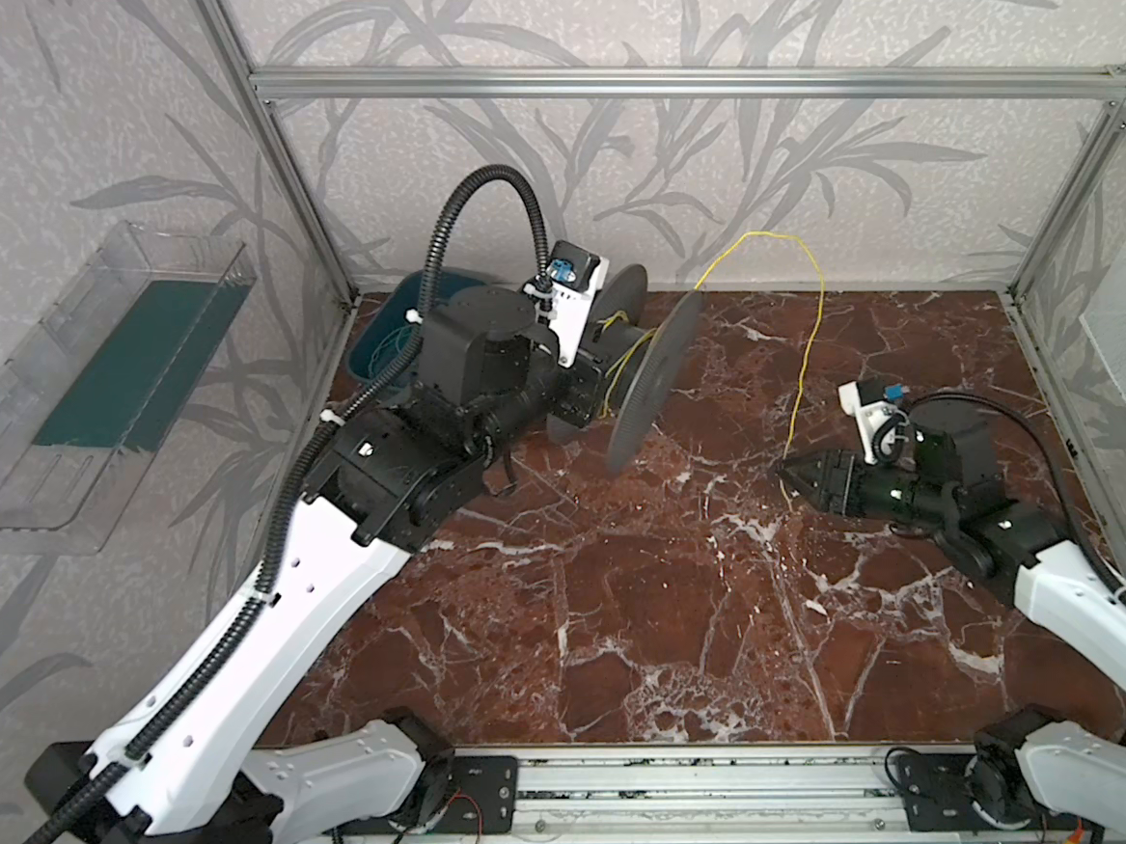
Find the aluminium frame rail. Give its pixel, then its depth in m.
(270, 87), 0.959 m
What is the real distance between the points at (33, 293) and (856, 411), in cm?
79.9
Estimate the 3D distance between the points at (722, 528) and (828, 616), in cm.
17.2
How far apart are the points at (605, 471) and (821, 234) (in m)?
0.542
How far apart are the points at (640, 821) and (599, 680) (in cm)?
14.8
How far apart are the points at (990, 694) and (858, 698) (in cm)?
15.4
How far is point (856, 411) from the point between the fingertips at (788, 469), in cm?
10.8
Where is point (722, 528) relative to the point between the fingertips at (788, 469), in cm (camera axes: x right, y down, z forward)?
-6.0, 10.6, 15.8
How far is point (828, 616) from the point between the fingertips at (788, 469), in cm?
22.1
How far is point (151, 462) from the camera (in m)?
0.639
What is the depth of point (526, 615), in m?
0.881
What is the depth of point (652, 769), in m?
0.780
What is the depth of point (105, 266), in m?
0.737
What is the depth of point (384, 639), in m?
0.863
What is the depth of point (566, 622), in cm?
87.5
